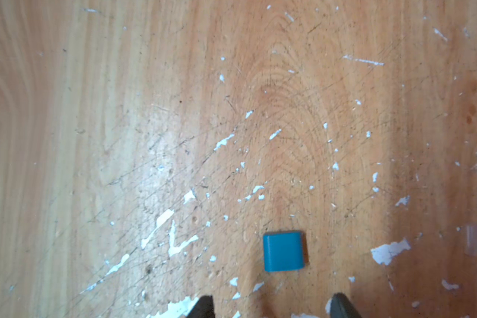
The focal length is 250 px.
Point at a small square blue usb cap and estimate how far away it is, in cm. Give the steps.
Pixel: (283, 251)
Opposite edges: (263, 252), (306, 249)
Span in pixels = sqrt((306 - 263)^2 + (252 - 249)^2) = 43 px
Actual span ≈ 2.1 cm
Depth = focal length * actual span / span in pixels = 250 * 2.1 / 43 = 12.2 cm
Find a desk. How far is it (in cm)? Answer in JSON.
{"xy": [115, 103], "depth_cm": 13.3}
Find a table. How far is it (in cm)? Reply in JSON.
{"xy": [77, 103], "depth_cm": 13.4}
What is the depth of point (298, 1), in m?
0.136
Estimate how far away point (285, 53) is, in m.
0.134
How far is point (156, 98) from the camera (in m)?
0.133
